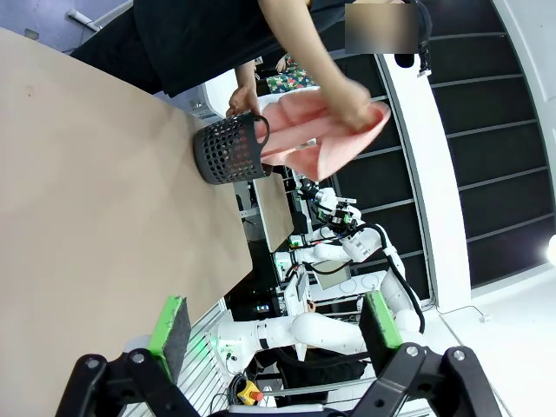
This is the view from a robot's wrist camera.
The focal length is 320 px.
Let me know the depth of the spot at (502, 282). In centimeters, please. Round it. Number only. 412
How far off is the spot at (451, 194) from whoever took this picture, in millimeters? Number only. 4206
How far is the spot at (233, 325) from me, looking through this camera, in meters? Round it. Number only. 1.11
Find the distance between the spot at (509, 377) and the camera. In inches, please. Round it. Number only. 91
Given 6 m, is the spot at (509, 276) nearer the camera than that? Yes
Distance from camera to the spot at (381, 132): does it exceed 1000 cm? No
